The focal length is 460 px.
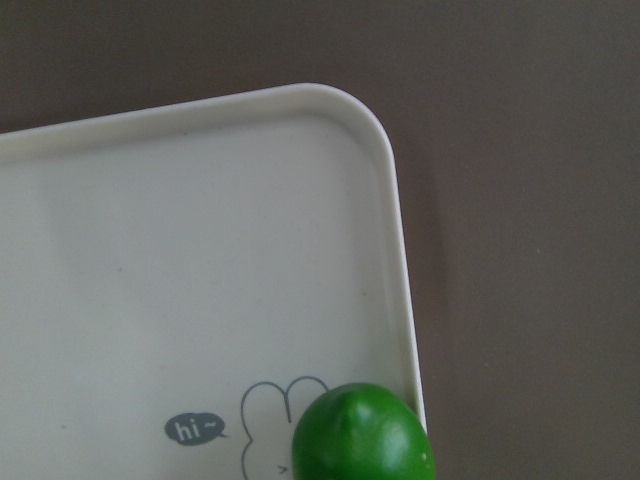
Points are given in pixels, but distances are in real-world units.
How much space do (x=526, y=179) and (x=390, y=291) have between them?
0.238ft

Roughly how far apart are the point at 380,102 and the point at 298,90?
0.03m

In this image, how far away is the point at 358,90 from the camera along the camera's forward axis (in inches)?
7.51

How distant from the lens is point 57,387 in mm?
219

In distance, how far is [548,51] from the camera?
7.18 inches

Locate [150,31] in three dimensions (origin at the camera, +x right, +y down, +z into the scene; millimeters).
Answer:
(-72, -87, 194)

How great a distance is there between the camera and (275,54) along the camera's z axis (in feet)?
0.63

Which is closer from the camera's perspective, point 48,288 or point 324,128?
point 324,128

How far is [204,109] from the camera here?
191mm

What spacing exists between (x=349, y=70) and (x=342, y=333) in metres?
0.11

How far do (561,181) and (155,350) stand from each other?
7.53 inches

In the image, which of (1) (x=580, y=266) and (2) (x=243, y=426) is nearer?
(1) (x=580, y=266)

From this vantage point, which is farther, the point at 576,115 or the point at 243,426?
the point at 243,426

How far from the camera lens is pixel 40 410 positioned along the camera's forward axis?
221mm

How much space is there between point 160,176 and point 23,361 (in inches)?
4.43

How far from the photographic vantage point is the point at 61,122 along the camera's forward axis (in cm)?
20.2

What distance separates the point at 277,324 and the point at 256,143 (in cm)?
8.0

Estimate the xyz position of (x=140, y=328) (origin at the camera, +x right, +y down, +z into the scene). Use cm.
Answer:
(-8.3, 4.1, 21.1)

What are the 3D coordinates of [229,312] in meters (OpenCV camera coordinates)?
(-0.041, 0.033, 0.207)

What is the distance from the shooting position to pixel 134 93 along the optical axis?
0.650ft

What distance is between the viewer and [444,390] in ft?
0.68
